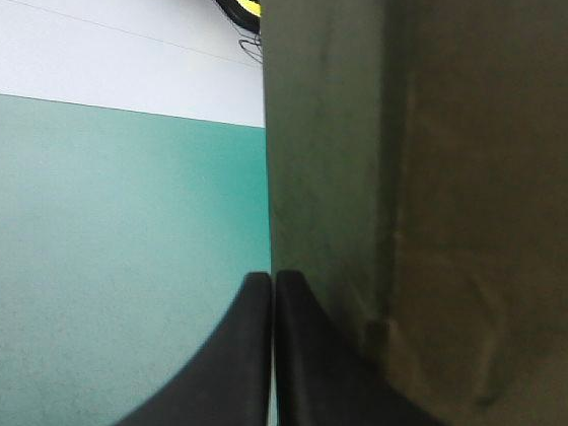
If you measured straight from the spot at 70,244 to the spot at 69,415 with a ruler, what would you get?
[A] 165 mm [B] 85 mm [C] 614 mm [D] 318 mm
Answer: A
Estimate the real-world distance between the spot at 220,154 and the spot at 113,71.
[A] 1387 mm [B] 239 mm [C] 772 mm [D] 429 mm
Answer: A
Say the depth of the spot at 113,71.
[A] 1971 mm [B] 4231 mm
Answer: A
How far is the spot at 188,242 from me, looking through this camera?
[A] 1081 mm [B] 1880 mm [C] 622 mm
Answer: C
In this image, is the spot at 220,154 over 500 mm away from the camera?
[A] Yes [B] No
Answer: A
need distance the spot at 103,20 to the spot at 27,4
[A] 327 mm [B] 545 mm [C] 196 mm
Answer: A
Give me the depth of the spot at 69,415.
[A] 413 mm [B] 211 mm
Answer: A
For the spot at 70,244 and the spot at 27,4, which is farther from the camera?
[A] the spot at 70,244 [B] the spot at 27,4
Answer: B
